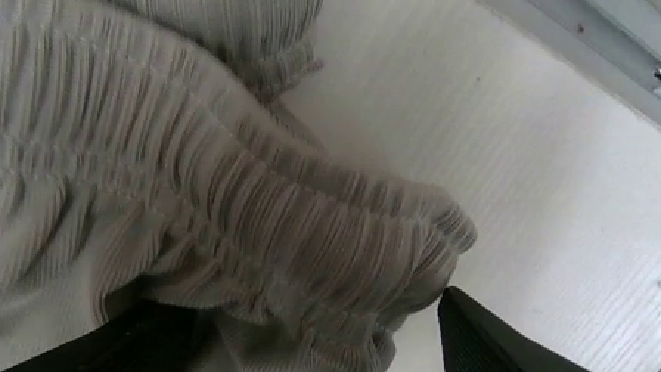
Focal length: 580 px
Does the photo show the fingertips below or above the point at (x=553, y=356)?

Above.

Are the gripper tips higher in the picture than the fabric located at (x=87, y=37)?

No.

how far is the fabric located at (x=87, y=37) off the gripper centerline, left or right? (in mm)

41 millimetres left.

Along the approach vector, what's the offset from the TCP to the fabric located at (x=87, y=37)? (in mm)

About 15 millimetres.

